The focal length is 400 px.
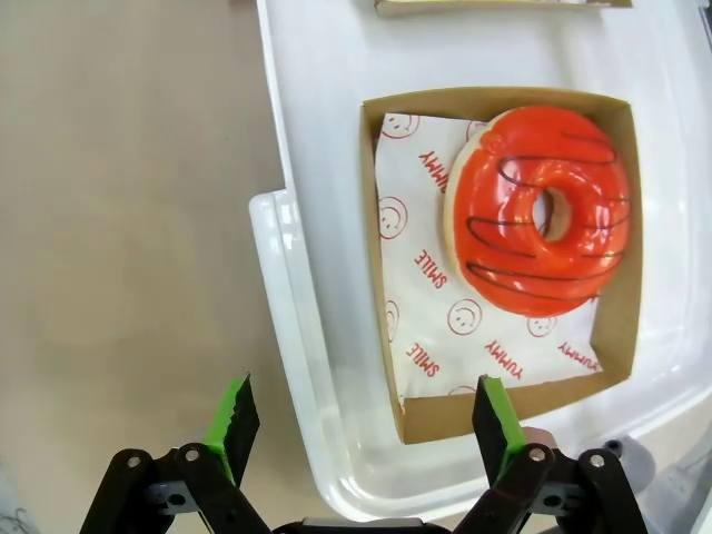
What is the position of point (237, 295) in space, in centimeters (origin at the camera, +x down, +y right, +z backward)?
(0.9, -5.6, -18.4)

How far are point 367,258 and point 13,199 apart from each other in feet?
0.65

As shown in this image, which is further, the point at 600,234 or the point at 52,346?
the point at 52,346

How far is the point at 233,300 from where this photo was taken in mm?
184

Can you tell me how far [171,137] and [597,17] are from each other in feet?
0.78

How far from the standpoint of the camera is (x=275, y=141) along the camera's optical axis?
17.2 centimetres

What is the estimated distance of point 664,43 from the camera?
6.73 inches

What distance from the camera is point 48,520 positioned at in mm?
203

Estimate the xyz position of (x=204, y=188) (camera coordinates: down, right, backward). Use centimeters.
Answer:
(-4.0, -7.0, -17.2)

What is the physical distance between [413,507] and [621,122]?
0.725 ft

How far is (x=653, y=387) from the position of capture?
21.4 centimetres

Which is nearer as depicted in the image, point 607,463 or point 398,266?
point 607,463

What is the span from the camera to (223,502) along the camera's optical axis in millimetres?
75

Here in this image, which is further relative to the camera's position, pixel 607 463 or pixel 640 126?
pixel 640 126

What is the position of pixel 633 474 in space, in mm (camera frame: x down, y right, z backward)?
(109, 151, -163)

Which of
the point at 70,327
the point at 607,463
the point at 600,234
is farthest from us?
the point at 70,327

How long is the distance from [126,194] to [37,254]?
68mm

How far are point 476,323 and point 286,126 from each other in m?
0.13

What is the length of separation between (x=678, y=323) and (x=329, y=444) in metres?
0.24

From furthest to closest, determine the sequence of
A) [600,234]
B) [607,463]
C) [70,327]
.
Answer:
[70,327], [600,234], [607,463]

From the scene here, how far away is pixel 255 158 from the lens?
172mm

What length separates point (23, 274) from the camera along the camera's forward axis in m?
0.17

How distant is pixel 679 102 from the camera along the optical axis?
18.1 centimetres
